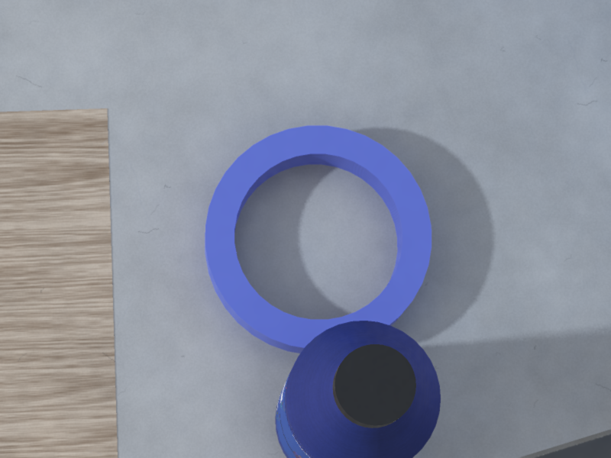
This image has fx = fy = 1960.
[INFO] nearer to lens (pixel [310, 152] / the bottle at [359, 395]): the bottle at [359, 395]
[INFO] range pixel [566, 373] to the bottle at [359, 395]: 20.8 cm
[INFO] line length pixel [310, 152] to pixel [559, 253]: 12.7 cm
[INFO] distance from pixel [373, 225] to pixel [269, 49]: 9.6 cm
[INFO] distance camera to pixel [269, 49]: 92.1 cm
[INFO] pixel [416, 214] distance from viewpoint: 88.7 cm
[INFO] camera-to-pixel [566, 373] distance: 90.2 cm
